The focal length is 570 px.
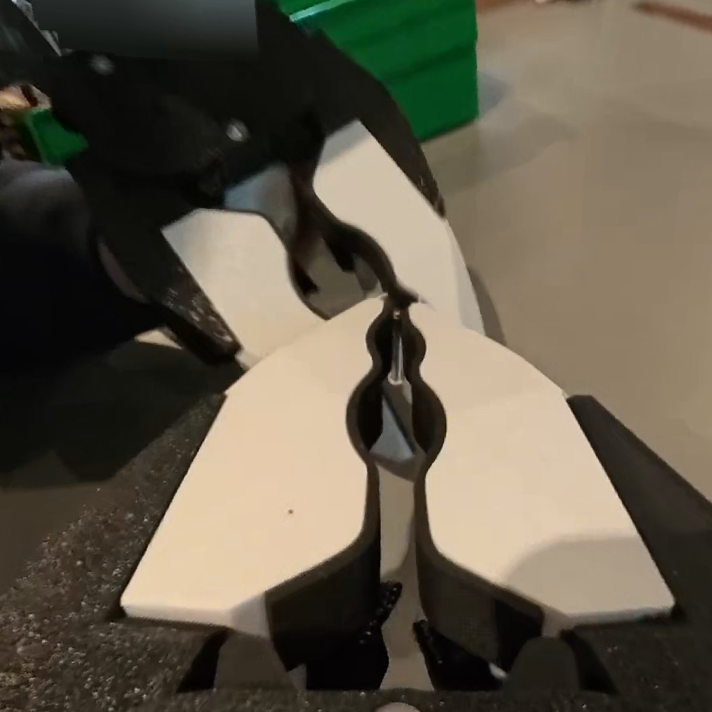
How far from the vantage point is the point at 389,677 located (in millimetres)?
158

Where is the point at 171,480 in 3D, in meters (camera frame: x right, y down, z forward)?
(-0.025, 0.017, 0.081)

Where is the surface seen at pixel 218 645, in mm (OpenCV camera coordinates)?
(-14, 31, 62)

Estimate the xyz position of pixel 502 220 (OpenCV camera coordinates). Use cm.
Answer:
(8.2, -7.6, 30.8)

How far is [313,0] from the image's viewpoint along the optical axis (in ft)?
1.700

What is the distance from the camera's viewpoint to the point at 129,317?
29.3cm

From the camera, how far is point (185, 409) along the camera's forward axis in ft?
0.883

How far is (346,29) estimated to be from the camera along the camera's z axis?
1.160 feet

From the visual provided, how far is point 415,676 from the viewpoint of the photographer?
156 millimetres

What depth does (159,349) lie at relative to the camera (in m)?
0.314

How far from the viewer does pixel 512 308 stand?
0.830 ft

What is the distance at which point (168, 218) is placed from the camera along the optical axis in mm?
162
